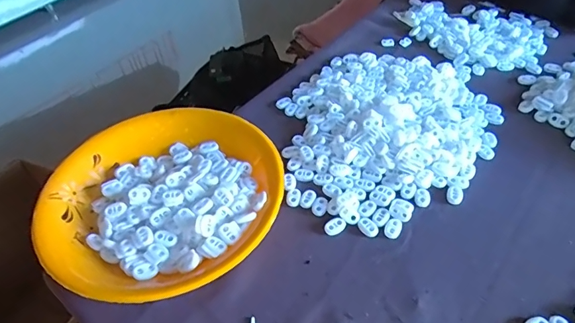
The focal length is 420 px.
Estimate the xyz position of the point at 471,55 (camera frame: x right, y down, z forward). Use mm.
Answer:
(268, -155, 616)

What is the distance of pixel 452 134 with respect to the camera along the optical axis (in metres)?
0.496

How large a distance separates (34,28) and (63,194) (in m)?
2.189

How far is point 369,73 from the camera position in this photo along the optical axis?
59.6 centimetres

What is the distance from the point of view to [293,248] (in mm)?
416

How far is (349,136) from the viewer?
1.637ft

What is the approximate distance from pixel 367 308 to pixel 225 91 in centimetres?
61.5

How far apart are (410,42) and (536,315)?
0.443 m

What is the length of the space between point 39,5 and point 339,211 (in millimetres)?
2309

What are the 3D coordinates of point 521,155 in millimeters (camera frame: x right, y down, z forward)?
(267, -7, 481)

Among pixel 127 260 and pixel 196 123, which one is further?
pixel 196 123

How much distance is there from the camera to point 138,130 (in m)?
0.509

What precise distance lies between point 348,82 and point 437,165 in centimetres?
18.1

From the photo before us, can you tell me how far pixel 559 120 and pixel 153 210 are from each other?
1.585 feet

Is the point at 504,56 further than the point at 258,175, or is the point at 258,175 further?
the point at 504,56

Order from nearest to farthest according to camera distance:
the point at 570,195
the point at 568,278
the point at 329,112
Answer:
the point at 568,278 < the point at 570,195 < the point at 329,112

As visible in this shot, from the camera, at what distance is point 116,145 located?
500mm

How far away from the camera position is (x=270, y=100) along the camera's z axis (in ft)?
1.899

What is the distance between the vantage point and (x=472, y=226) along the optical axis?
1.386ft

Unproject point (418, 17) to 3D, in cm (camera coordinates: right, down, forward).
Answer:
(22.0, -24.1, 70.4)

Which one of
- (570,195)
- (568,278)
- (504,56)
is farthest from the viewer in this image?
(504,56)

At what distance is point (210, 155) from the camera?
19.00 inches
